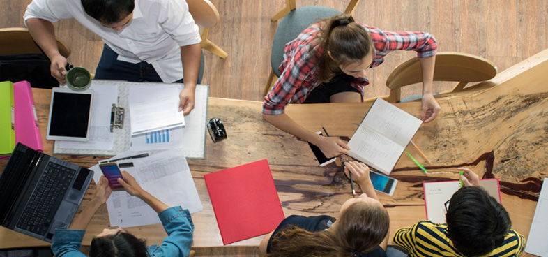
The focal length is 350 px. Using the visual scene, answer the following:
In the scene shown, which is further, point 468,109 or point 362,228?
point 468,109

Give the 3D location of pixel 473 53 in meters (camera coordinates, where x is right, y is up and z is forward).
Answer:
(1.43, 0.54, 2.52)

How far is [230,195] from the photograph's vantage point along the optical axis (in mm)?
1376

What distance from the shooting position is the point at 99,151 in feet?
4.55

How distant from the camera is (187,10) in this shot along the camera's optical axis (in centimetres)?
144

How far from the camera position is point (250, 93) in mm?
2430

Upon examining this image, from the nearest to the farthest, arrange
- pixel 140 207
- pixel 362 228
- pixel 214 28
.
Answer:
pixel 362 228 < pixel 140 207 < pixel 214 28

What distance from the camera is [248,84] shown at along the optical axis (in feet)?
8.00

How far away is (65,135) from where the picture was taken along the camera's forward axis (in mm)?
1374

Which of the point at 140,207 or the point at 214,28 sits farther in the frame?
the point at 214,28

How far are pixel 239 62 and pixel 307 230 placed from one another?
1480 millimetres

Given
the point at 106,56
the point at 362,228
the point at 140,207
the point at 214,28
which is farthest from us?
the point at 214,28

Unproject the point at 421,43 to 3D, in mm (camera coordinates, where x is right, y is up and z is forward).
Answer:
(635, 365, 1516)

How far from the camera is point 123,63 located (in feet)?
5.56

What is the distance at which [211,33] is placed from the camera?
8.08 ft

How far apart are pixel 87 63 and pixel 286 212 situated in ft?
5.98

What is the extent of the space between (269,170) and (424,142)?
664mm

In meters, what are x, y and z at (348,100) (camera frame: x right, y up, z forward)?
(0.37, 0.14, 1.73)

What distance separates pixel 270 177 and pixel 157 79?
2.55ft

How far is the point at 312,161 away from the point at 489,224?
64 centimetres

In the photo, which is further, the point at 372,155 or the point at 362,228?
the point at 372,155

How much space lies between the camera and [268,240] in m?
1.30

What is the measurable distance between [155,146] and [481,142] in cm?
133
